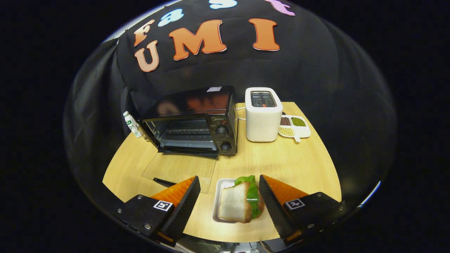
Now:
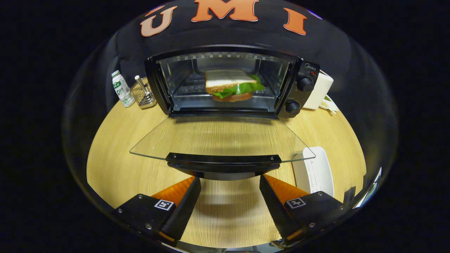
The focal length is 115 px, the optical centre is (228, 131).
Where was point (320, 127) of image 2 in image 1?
[268, 158]
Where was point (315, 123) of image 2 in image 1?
[264, 155]
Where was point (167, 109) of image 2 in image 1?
[156, 146]
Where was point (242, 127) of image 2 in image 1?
[196, 158]
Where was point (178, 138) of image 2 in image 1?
[163, 163]
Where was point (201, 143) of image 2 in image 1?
[173, 166]
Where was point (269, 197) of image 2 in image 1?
on the gripper
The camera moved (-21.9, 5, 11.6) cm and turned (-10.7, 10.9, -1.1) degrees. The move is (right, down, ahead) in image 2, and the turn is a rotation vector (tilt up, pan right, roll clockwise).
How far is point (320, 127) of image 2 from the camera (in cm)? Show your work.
In image 1: (268, 158)
Lens distortion: too large to triangulate
Estimated depth: about 26.7 cm
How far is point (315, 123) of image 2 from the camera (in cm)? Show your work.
In image 1: (264, 155)
Lens distortion: too large to triangulate
Estimated depth: about 27.6 cm
